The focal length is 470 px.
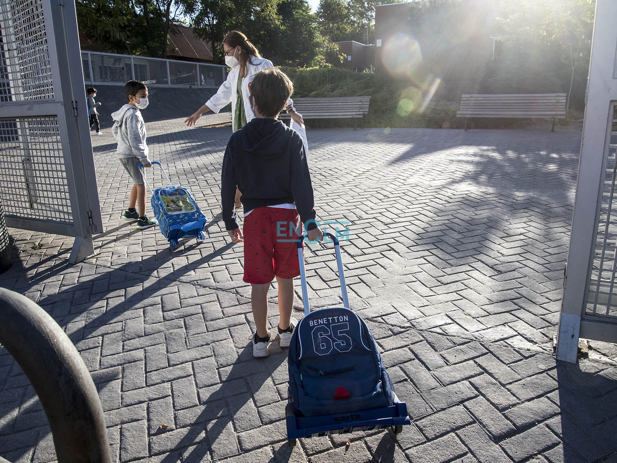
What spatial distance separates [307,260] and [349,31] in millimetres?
73866

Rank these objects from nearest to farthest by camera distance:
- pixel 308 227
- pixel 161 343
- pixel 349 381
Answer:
pixel 349 381 → pixel 308 227 → pixel 161 343

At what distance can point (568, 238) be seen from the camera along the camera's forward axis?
5.16m

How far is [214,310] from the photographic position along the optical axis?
379 centimetres

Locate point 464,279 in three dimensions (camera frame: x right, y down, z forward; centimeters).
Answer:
(141, 44, 422)

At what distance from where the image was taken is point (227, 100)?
5.43 metres

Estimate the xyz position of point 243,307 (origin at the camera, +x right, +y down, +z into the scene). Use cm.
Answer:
(-54, 62, 384)

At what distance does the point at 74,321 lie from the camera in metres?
3.67

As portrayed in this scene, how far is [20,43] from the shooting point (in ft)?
15.9

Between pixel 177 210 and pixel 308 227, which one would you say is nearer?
pixel 308 227

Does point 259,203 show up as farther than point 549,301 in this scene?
No

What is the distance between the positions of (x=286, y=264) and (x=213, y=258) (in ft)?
6.94

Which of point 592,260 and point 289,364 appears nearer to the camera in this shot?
point 289,364

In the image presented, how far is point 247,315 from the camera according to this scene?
3.71 m

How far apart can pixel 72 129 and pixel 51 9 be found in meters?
1.09

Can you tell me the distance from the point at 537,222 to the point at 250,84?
4345 millimetres

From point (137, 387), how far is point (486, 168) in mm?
7601

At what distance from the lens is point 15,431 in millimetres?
2531

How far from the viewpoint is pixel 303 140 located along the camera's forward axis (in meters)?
4.52

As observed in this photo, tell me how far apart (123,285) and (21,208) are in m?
2.06

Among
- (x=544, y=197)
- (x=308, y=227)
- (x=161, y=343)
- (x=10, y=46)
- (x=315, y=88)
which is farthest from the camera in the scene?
(x=315, y=88)

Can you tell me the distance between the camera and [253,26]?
3426 cm

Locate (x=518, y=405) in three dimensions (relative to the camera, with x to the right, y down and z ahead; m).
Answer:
(1.19, 0.98, 2.63)
